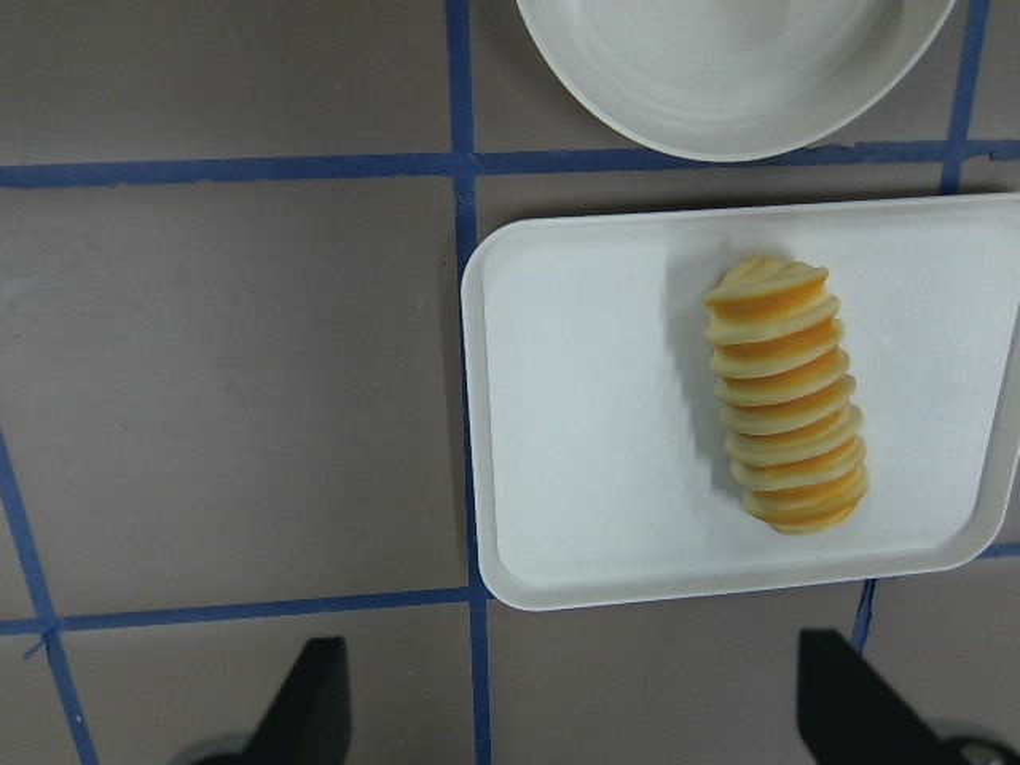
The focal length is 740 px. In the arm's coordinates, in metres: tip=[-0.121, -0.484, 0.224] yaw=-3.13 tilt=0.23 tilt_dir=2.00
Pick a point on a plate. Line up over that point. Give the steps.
Plate: at (608, 494)
Going straight down, the gripper lands at: (494, 358)
Offset right in the image ~ 0.061 m
Offset up in the image ~ -0.083 m
Image right, in the arm's axes = (cos(yaw), sin(yaw)) = (cos(-3.13), sin(-3.13)) = (-1.000, -0.012)
Image up, in the arm's axes = (-sin(yaw), cos(yaw)) = (0.012, -1.000)
Move = offset right * image right + offset up * image up = 0.061 * (-1.000, -0.012) + (-0.083) * (0.012, -1.000) = (-0.062, 0.082) m
New position = tip + move = (-0.121, -0.484) + (-0.062, 0.082) = (-0.183, -0.402) m
Length of the move = sqrt((-0.062)**2 + 0.082**2) = 0.103 m
Lined up to begin with (within 0.02 m)? 0.103 >= 0.02, so no
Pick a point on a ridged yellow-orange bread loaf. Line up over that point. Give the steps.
Ridged yellow-orange bread loaf: at (784, 389)
Going straight down, the gripper lands at: (494, 358)
Offset right in the image ~ 0.134 m
Offset up in the image ~ -0.010 m
Image right, in the arm's axes = (cos(yaw), sin(yaw)) = (cos(-3.13), sin(-3.13)) = (-1.000, -0.012)
Image up, in the arm's axes = (-sin(yaw), cos(yaw)) = (0.012, -1.000)
Move = offset right * image right + offset up * image up = 0.134 * (-1.000, -0.012) + (-0.010) * (0.012, -1.000) = (-0.134, 0.008) m
New position = tip + move = (-0.121, -0.484) + (-0.134, 0.008) = (-0.255, -0.476) m
Length of the move = sqrt((-0.134)**2 + 0.008**2) = 0.134 m
Lined up to begin with (within 0.02 m)? 0.134 >= 0.02, so no
